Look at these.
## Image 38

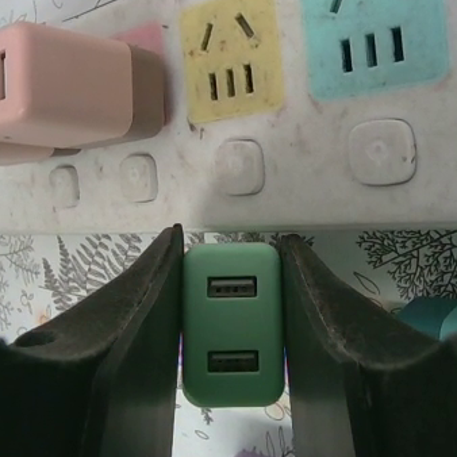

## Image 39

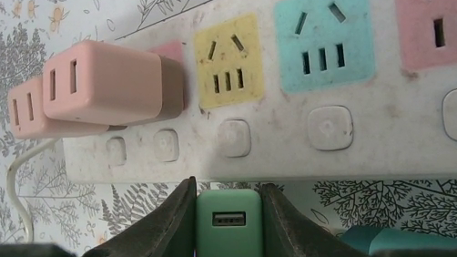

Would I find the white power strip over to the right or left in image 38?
Right.
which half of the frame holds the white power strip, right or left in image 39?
Right.
